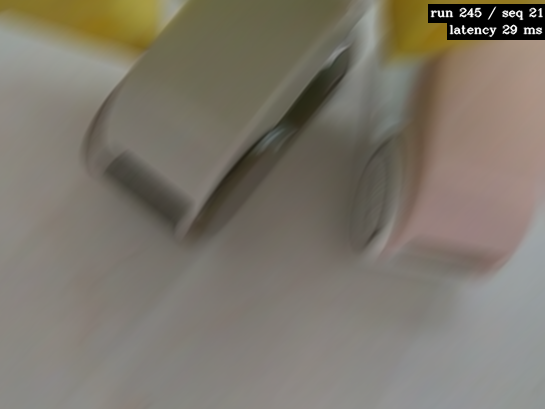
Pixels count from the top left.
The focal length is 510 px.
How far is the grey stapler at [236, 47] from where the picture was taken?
It's roughly 0.083 m from the lens.
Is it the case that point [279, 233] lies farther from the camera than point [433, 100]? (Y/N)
Y
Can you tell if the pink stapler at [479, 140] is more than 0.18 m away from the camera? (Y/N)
N
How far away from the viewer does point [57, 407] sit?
That's 0.095 m.
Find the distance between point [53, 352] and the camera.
Close to 0.098 m.
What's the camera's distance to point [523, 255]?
0.118 m or so.
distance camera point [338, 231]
Its depth is about 0.113 m.
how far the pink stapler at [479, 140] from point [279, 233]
~0.045 m
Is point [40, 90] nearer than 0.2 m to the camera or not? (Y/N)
Y
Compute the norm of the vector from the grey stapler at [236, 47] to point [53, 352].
About 0.067 m.
